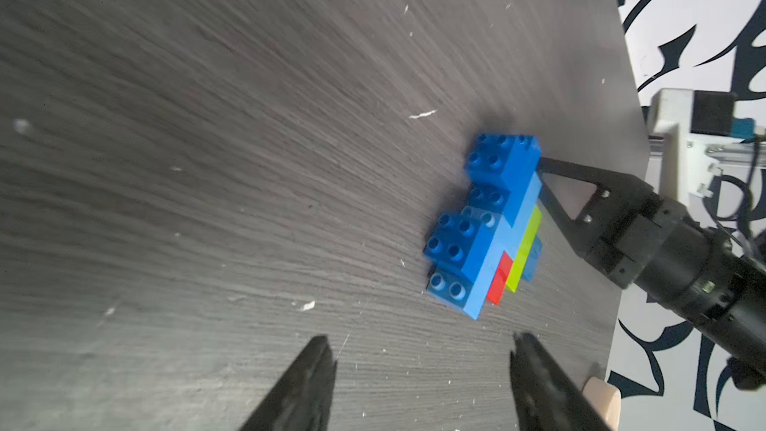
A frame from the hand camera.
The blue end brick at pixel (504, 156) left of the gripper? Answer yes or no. no
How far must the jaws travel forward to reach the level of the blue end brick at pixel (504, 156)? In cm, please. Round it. The blue end brick at pixel (504, 156): 14 cm.
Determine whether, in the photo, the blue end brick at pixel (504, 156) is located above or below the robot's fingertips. The blue end brick at pixel (504, 156) appears above the robot's fingertips in the photo.
